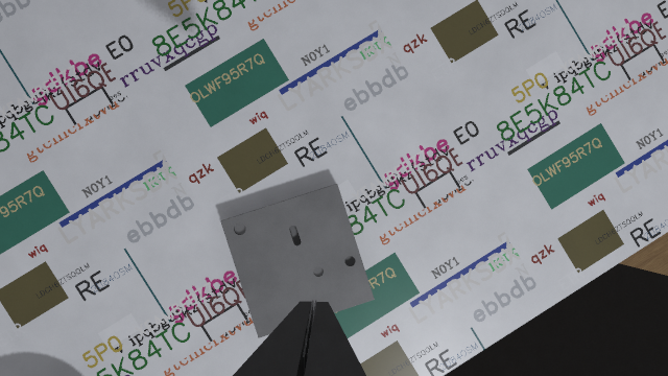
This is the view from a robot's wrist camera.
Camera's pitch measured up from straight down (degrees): 2
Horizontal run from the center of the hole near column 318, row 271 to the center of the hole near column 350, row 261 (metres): 0.034
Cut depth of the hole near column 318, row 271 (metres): 0.003
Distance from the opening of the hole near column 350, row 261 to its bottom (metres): 0.008
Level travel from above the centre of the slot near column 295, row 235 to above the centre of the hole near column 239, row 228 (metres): 0.056
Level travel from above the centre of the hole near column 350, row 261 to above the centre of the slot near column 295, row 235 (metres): 0.062
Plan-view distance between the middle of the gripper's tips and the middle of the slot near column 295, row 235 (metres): 0.023
